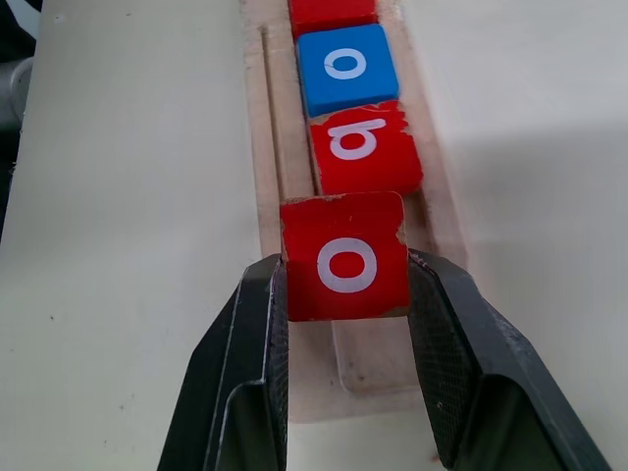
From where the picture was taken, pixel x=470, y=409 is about 6.1 centimetres away.
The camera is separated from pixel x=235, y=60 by 14.5 centimetres.
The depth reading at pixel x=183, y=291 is 12.0 centimetres.
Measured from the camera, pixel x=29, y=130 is 14.7 centimetres away.
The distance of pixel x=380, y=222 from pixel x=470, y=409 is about 4.8 centimetres.
